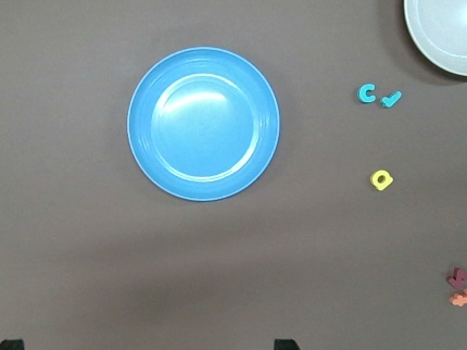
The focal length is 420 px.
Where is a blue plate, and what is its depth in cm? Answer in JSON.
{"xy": [203, 114], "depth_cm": 56.3}
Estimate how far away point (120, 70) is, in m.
0.561
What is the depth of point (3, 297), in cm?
60.0
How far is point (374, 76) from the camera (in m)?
0.563
